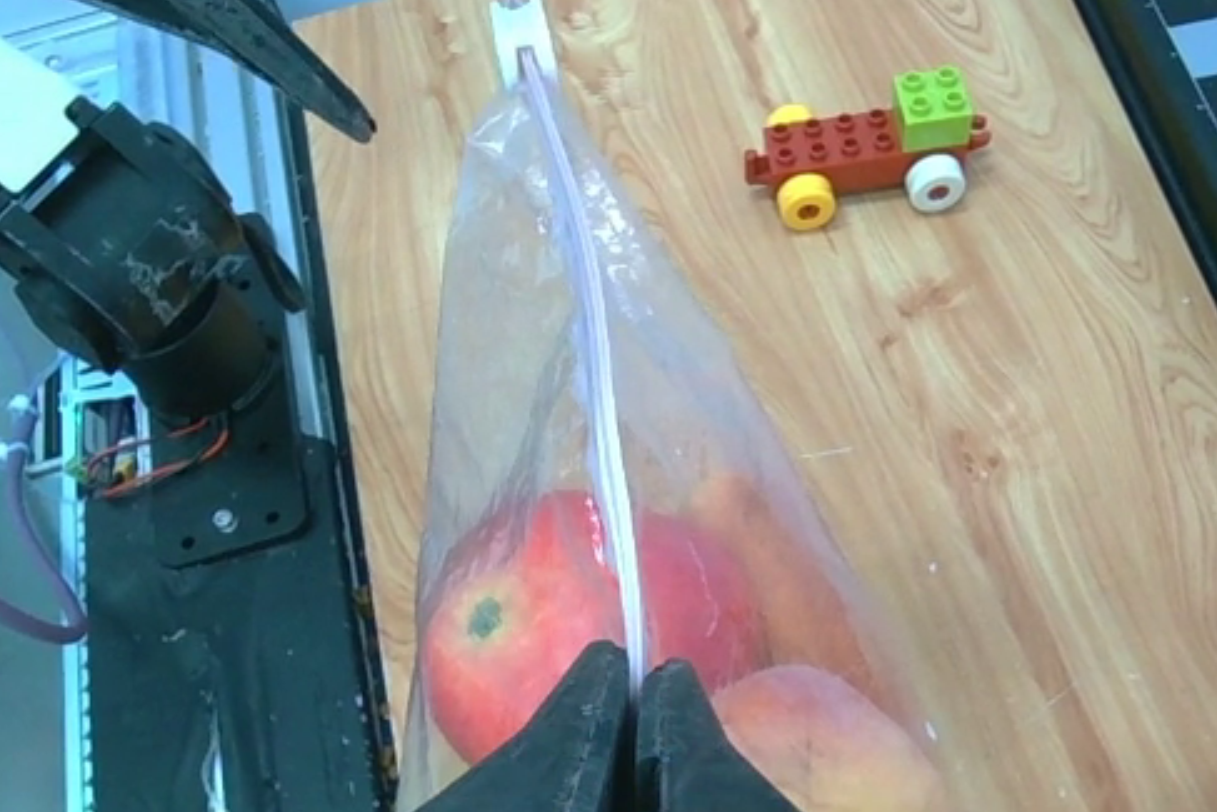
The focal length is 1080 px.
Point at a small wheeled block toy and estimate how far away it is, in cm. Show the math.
Location: (865, 151)
Endpoints: (755, 186), (985, 125)
Apparent size = √((985 − 755)² + (186 − 125)²) = 238 px
Physical size ≈ 11.2 cm
Distance = focal length × physical size ÷ apparent size = 1080 × 11.2 ÷ 238 = 50.8 cm
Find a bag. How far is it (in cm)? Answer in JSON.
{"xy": [628, 533], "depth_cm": 13.8}
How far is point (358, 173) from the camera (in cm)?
58.7
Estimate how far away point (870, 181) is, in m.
0.530
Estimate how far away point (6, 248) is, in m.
0.393
